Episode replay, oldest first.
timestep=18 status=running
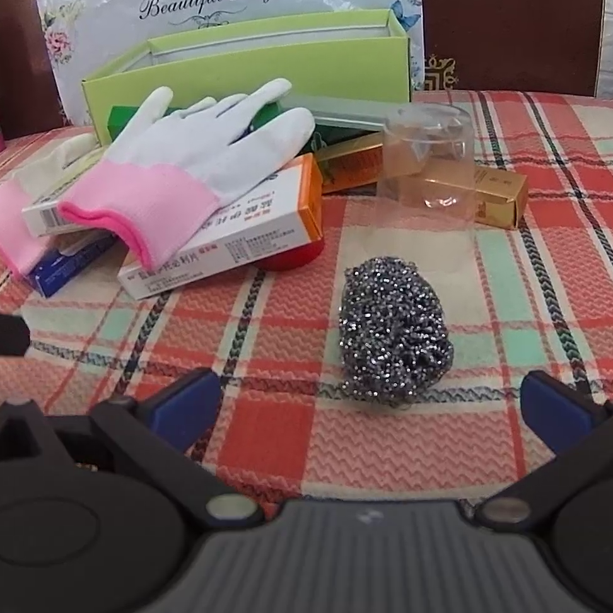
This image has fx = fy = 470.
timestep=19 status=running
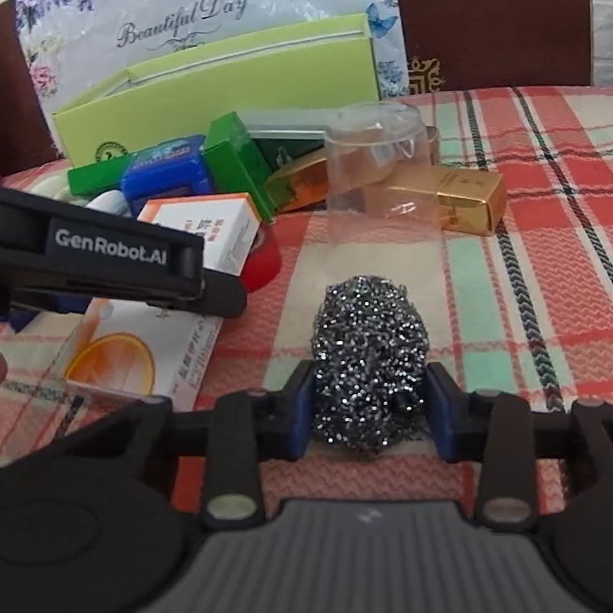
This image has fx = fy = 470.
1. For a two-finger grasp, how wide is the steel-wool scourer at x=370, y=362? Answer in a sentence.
My estimate is 32 mm.
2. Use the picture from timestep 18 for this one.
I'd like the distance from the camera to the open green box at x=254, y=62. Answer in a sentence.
The open green box at x=254, y=62 sits about 332 mm away.
